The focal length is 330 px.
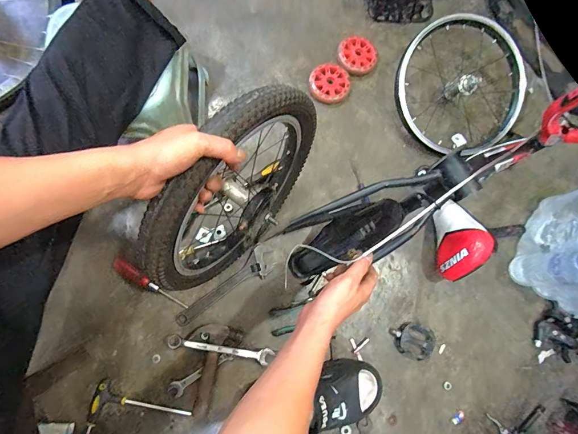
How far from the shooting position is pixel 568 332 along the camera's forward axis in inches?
28.64

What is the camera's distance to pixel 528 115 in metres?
0.881

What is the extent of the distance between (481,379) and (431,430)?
0.513 feet

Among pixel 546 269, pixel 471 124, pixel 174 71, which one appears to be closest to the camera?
pixel 174 71

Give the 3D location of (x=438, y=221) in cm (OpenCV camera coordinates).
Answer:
(33.1, 1.1, 74.9)

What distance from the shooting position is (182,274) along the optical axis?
20.63 inches

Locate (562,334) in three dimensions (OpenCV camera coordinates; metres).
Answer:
(0.589, 0.254, 0.733)

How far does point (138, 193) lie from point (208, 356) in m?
0.446

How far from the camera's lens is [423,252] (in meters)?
0.775

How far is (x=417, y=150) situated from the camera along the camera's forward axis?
827mm

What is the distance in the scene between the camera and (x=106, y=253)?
71.5 centimetres

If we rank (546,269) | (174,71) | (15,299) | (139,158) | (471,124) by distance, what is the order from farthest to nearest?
(471,124) → (546,269) → (174,71) → (15,299) → (139,158)

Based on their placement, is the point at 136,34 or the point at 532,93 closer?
the point at 136,34

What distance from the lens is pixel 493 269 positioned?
2.529 feet

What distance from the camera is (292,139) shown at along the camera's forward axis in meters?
0.610

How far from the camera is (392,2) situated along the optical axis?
2.801 ft

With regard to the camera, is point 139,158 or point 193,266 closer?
point 139,158

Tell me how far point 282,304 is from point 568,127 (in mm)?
681

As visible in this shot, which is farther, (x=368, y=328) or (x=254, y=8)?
(x=254, y=8)

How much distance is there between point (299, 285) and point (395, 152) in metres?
0.401

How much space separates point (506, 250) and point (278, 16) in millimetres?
810

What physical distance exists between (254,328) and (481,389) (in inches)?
20.12

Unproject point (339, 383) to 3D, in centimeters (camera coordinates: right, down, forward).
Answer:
(9.5, 31.6, 63.4)
